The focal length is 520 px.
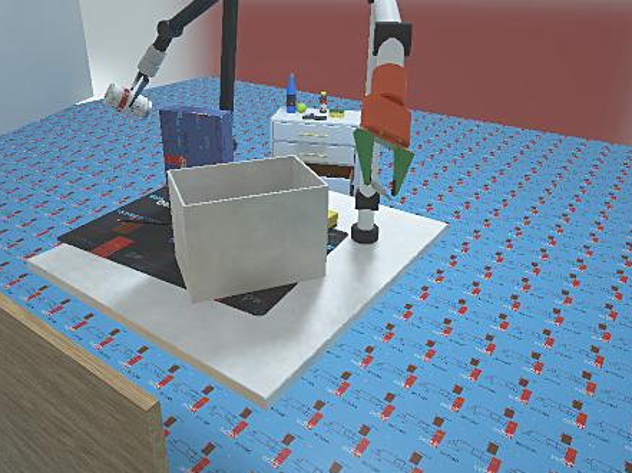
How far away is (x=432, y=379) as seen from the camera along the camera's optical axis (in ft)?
6.814

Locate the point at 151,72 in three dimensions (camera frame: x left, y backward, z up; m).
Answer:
(0.510, -1.572, 0.507)

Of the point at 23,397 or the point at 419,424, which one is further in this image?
the point at 419,424

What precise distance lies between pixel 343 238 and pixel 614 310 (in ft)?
5.863

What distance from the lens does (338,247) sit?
51.31 inches

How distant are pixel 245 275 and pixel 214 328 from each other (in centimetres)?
13.7

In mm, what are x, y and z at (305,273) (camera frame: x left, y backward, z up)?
(23, -1153, -79)

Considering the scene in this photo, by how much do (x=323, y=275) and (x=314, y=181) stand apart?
0.212 meters

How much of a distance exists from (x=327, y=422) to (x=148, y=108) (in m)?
1.227

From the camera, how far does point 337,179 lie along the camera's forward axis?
292.0cm

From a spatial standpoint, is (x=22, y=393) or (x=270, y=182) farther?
(x=270, y=182)

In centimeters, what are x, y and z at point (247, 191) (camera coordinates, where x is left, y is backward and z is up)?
(16.2, -122.5, 10.7)

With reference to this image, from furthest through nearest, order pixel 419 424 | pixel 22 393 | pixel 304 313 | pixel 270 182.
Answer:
pixel 419 424
pixel 270 182
pixel 304 313
pixel 22 393

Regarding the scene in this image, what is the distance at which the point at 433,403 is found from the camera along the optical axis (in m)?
1.968

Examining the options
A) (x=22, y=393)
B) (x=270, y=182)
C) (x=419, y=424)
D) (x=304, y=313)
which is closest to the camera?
(x=22, y=393)

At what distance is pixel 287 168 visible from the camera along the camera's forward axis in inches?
48.81

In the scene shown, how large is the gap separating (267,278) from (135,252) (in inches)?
14.07

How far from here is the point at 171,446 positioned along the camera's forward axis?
175.4cm

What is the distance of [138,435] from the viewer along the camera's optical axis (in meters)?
0.643

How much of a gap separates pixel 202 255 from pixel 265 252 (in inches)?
5.21

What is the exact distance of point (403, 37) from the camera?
0.809 meters

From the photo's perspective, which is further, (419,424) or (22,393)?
(419,424)

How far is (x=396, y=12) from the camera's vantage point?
891 mm
